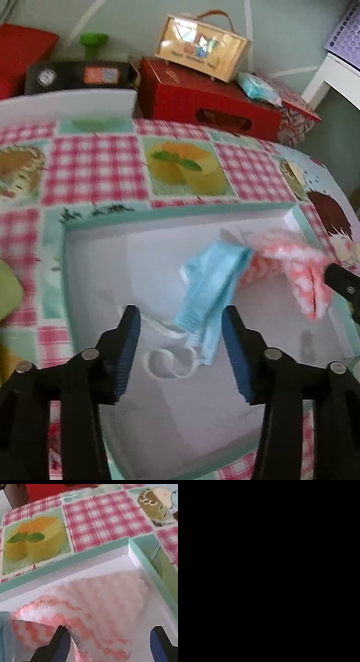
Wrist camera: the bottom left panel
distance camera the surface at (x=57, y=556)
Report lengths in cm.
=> 27.4 cm
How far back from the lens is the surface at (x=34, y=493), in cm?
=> 42.0 cm
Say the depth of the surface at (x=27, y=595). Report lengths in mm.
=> 242 mm
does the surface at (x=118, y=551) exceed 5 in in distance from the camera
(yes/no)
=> Yes
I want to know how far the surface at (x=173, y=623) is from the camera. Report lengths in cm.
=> 18.4 cm
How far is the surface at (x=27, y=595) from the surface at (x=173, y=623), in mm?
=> 182 mm
